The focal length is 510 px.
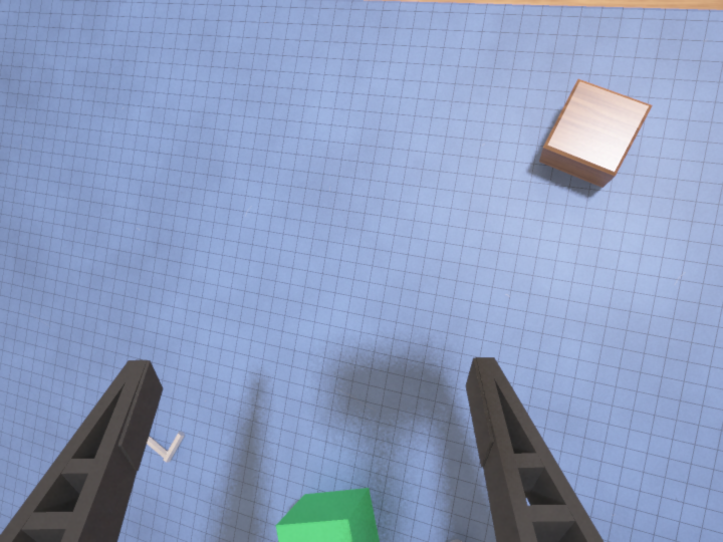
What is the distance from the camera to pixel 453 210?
257 millimetres

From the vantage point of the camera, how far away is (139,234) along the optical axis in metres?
0.309

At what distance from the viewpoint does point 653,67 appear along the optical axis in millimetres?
232

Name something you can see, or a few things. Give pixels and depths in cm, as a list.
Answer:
- hex key (164,452): 29.9 cm
- block (593,132): 21.0 cm

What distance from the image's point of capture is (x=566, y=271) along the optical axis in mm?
242

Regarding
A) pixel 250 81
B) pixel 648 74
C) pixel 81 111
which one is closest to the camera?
pixel 648 74

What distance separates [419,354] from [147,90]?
8.88 inches

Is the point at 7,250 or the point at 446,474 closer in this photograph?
the point at 446,474

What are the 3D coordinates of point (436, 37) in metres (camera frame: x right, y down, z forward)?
(0.038, -0.119, 0.260)

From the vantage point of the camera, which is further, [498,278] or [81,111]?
[81,111]

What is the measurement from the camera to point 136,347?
30.9 cm

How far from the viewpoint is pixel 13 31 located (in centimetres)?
33.8

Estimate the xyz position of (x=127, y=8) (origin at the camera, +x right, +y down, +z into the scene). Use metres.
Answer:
(-0.144, -0.161, 0.313)

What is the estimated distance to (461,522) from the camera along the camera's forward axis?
25.4 centimetres

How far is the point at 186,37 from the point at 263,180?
10.1 cm

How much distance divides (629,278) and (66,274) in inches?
12.74

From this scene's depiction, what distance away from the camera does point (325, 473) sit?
27.4cm

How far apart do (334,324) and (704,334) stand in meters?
0.173
